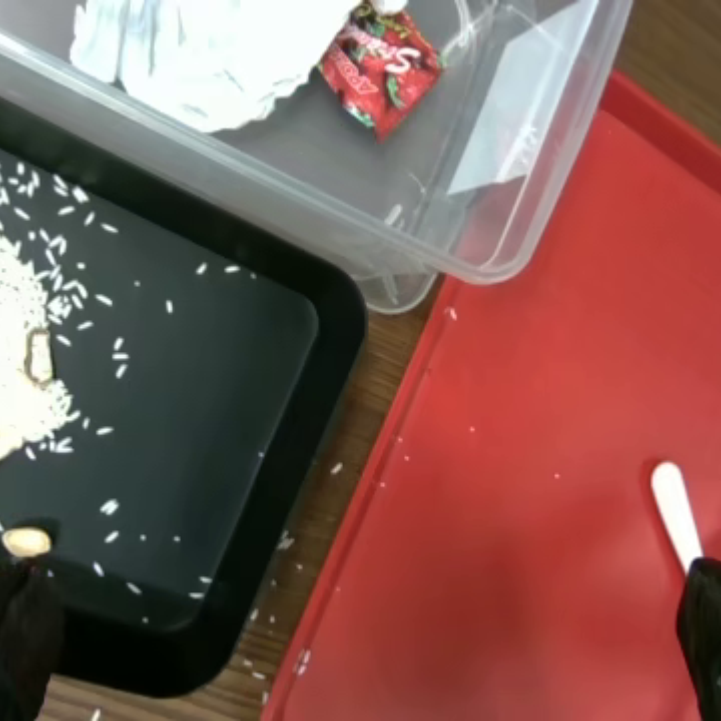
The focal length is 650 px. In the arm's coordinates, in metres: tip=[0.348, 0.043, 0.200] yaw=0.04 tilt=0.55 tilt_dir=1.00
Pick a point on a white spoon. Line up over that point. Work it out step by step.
White spoon: pixel (669, 481)
Where the gripper would land: (214, 430)
Error right in the image ≈ 0.258 m
Error up in the image ≈ -0.037 m
Image right, in the arm's axes = (cos(yaw), sin(yaw)) = (cos(0.04), sin(0.04)) = (0.999, 0.040)
Image up, in the arm's axes = (-sin(yaw), cos(yaw)) = (-0.040, 0.999)
Move = error right * image right + error up * image up = 0.258 * (0.999, 0.040) + (-0.037) * (-0.040, 0.999) = (0.259, -0.027) m
Goal = tip + move = (0.348, 0.043) + (0.259, -0.027) = (0.607, 0.016) m
Length of the move = sqrt(0.259^2 + (-0.027)^2) = 0.260 m
Lined up before the move (within 0.02 m)? 0.260 >= 0.02, so no
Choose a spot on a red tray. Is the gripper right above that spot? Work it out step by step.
Red tray: pixel (673, 341)
Where the gripper would land: (214, 430)
Error right in the image ≈ 0.265 m
Error up in the image ≈ 0.044 m
Image right, in the arm's axes = (cos(yaw), sin(yaw)) = (cos(0.04), sin(0.04)) = (0.999, 0.040)
Image up, in the arm's axes = (-sin(yaw), cos(yaw)) = (-0.040, 0.999)
Move = error right * image right + error up * image up = 0.265 * (0.999, 0.040) + 0.044 * (-0.040, 0.999) = (0.263, 0.055) m
Goal = tip + move = (0.348, 0.043) + (0.263, 0.055) = (0.611, 0.098) m
Length of the move = sqrt(0.263^2 + 0.055^2) = 0.269 m
Lined up (within 0.02 m)? 0.269 >= 0.02, so no
